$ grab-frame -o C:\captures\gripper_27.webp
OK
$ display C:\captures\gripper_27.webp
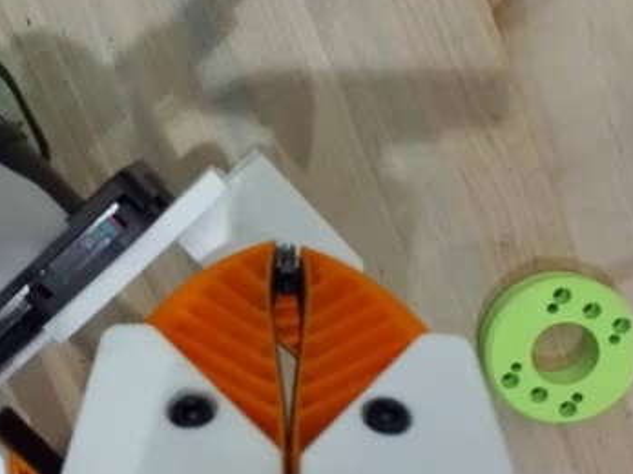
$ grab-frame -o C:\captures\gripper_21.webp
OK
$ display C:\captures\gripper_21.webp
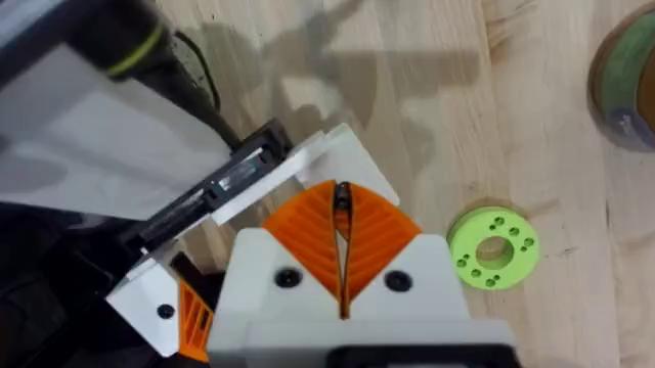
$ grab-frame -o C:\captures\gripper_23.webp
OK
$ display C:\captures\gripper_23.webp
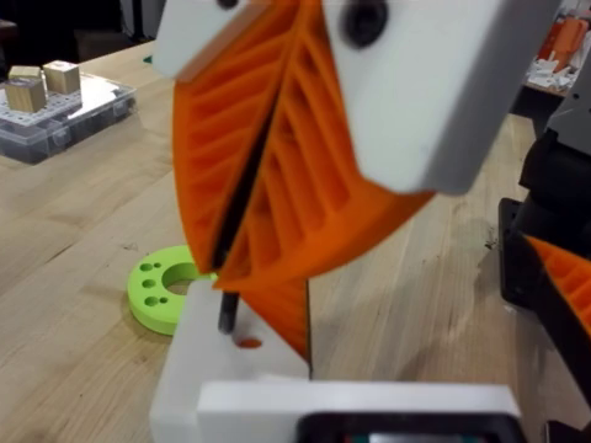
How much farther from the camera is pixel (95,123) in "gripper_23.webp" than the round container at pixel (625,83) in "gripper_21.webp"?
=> 0.292m
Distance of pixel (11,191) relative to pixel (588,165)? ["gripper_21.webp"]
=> about 0.426m
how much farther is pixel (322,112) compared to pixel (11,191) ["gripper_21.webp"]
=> about 0.249m
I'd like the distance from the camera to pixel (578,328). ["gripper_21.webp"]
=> about 0.415m
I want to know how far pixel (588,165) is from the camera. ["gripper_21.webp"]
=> about 0.362m
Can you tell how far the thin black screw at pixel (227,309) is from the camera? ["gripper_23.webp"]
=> about 0.151m
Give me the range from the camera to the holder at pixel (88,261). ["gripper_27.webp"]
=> about 0.196m
